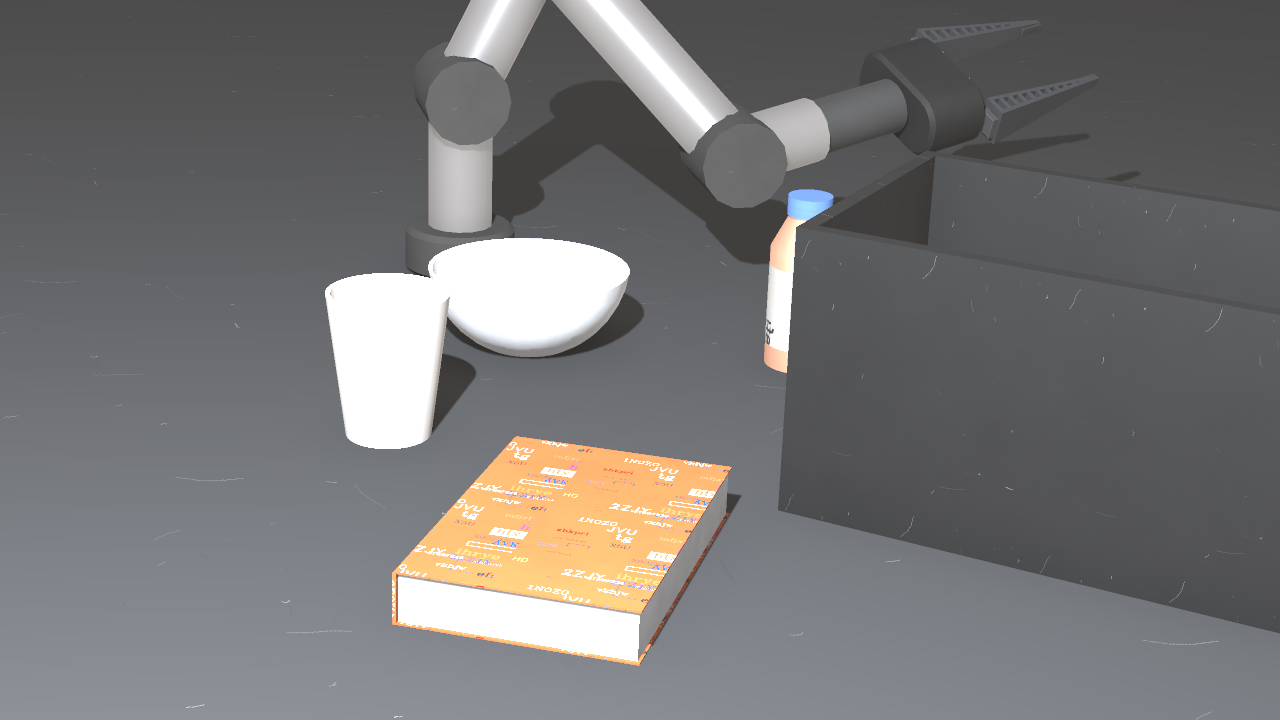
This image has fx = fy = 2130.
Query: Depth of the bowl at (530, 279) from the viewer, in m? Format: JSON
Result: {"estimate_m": 1.52}
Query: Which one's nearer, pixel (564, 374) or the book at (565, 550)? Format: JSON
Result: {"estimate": "book at (565, 550)"}
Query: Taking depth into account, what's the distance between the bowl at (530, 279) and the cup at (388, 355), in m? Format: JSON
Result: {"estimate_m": 0.27}
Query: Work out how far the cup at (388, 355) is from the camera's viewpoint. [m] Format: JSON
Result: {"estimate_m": 1.26}
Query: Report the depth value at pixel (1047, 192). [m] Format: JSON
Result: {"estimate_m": 1.29}
